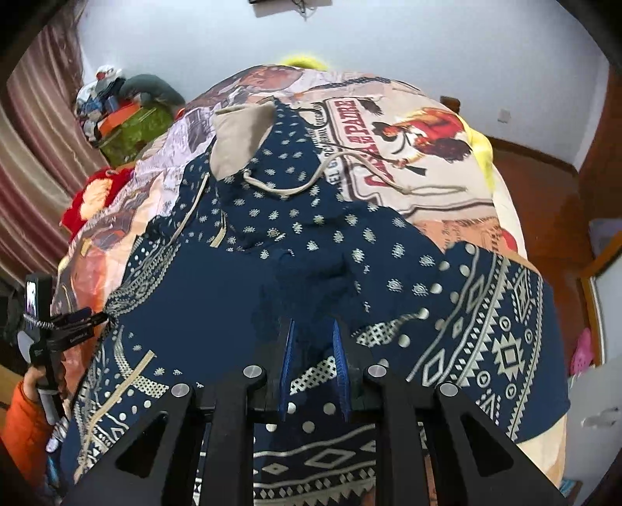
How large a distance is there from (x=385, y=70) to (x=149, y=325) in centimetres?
147.9

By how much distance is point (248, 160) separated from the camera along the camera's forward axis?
269mm

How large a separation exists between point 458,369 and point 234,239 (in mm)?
247

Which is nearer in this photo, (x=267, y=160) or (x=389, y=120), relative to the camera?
(x=267, y=160)

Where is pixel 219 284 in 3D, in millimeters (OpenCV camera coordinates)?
(-95, 22, 227)

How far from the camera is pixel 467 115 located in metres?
1.046

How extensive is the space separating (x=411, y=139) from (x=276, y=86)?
0.417 m

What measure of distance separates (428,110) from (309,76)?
35.1cm

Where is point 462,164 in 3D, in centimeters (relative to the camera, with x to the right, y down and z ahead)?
(20.3, -13.4, 26.0)

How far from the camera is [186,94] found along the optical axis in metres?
1.180

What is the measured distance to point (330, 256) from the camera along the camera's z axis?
208 millimetres

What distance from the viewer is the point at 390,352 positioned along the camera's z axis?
0.467ft

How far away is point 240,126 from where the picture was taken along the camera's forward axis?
0.894ft

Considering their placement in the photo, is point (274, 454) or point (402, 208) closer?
point (274, 454)

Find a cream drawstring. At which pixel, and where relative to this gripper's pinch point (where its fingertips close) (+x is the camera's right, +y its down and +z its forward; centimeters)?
[285,192], offset (-3.0, -11.0, 11.5)

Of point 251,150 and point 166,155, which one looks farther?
point 166,155

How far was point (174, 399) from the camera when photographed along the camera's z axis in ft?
0.186

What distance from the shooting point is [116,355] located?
7.53 inches

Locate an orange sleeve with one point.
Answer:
(23,420)
